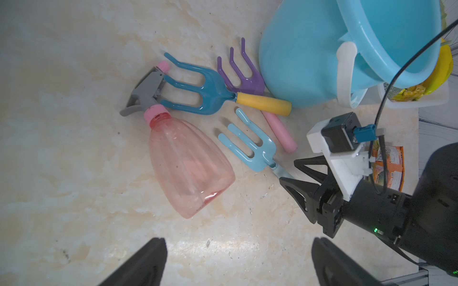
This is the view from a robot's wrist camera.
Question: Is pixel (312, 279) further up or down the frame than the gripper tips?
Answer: Down.

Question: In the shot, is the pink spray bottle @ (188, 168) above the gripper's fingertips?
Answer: Yes.

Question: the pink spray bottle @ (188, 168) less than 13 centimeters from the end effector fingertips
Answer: Yes.

